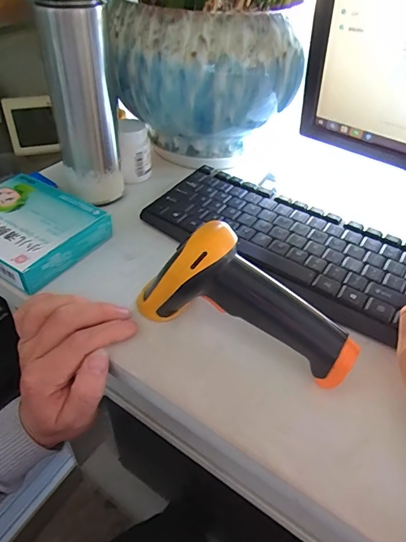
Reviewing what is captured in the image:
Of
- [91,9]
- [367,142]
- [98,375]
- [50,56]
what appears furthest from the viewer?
[367,142]

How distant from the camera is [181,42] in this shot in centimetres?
37.8

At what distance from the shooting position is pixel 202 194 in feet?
1.441

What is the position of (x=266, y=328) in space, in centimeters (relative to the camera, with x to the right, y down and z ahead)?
(4.6, 4.1, 29.3)

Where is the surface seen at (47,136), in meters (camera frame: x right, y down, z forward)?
(-0.254, -0.219, 0.633)

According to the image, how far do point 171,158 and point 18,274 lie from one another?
262 mm

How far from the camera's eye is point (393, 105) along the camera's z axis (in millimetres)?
396

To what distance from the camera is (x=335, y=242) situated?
39.2cm

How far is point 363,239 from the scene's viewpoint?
0.397 metres

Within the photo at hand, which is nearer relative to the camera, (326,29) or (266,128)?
(326,29)

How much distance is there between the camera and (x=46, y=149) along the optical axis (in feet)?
2.128

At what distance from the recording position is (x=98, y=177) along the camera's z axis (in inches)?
16.37

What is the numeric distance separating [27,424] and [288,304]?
23.1 centimetres

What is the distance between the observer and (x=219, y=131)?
0.449m

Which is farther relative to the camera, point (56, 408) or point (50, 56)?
point (50, 56)

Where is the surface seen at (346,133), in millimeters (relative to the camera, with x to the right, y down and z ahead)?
(163, -157, 451)

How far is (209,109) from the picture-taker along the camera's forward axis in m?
0.417

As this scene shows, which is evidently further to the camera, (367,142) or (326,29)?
(367,142)

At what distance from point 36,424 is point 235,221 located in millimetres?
258

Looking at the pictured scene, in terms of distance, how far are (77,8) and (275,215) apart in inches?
10.35

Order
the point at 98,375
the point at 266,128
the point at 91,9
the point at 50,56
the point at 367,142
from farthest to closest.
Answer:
1. the point at 266,128
2. the point at 367,142
3. the point at 50,56
4. the point at 91,9
5. the point at 98,375

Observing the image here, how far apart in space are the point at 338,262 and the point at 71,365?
9.82 inches

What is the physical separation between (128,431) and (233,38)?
0.770m
